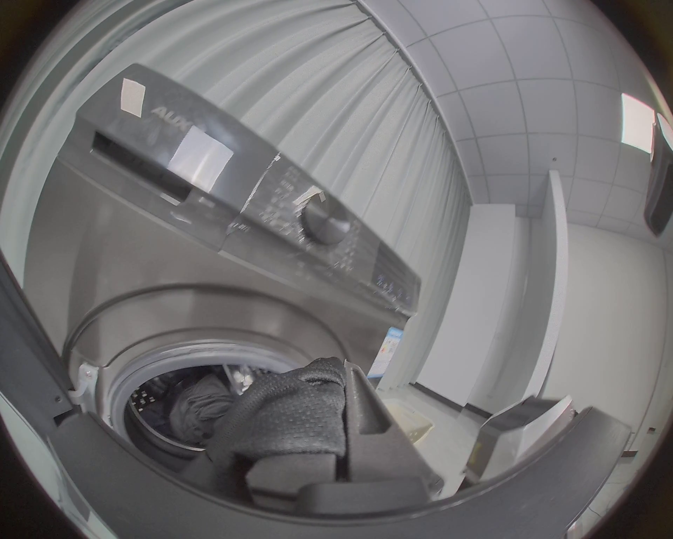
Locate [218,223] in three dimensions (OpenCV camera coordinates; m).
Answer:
(-0.102, -0.040, 0.140)

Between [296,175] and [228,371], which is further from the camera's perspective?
[228,371]

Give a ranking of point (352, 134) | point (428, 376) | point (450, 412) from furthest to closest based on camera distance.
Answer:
point (428, 376)
point (450, 412)
point (352, 134)

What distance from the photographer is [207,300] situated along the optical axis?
151mm

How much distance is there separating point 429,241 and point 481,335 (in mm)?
1426

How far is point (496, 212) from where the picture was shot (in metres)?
2.13

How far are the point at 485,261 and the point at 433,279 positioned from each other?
1100mm

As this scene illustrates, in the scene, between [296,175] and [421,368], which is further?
[421,368]

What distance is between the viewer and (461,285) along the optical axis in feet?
7.05

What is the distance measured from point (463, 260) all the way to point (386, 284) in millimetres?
2618

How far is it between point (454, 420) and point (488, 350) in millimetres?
907

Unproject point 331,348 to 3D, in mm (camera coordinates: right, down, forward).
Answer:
(-6, 116, 255)

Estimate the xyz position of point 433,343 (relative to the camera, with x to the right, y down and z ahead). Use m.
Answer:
(1.285, 0.975, 2.124)

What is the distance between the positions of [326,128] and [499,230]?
272.5 centimetres

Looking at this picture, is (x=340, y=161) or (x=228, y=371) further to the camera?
(x=340, y=161)

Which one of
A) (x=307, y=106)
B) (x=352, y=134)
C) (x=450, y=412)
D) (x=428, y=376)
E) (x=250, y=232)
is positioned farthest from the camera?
(x=428, y=376)

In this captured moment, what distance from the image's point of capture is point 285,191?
0.17 m

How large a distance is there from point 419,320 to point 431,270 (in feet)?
1.69

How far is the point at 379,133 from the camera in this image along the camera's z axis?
971 millimetres

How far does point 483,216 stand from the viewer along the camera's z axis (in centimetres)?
225.6

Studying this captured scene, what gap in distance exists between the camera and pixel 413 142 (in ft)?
3.94

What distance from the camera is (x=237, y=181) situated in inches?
5.57

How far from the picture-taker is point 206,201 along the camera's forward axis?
0.426 feet
